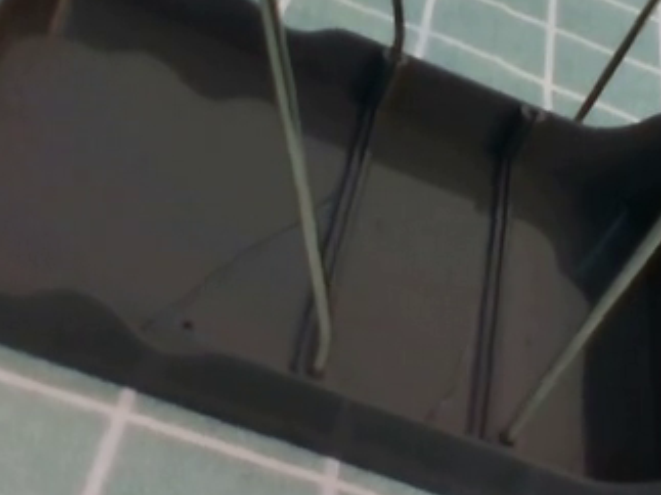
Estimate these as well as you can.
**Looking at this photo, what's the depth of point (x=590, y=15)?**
480 mm

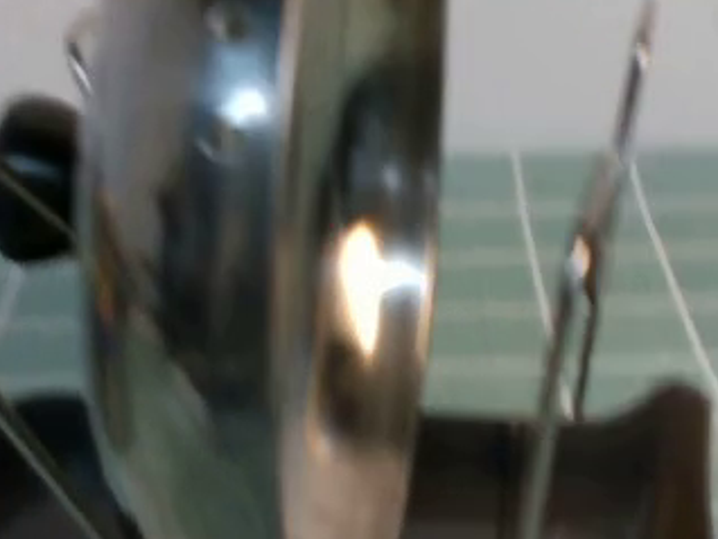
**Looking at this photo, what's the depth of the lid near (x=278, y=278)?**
179 mm

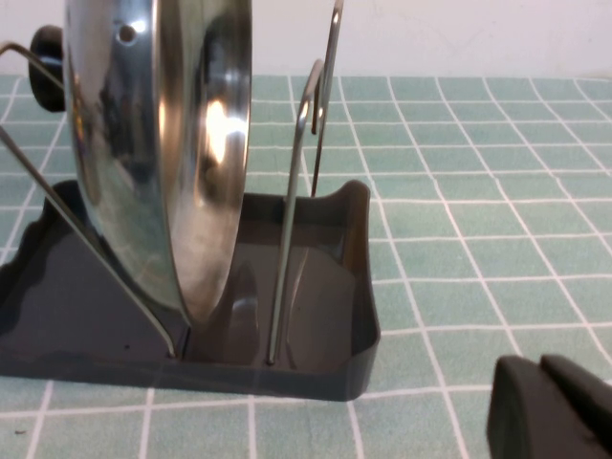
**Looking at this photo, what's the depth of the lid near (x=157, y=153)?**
167 mm

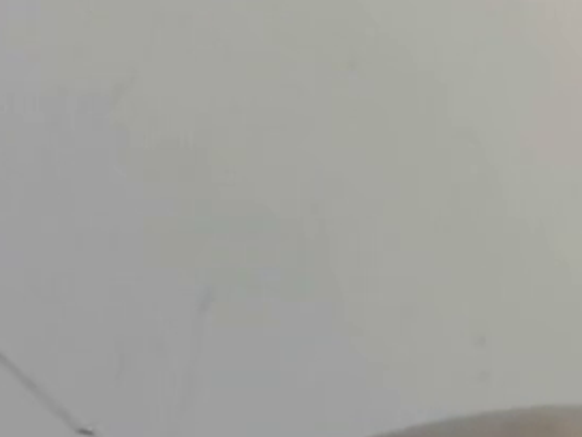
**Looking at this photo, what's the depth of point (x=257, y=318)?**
514 mm

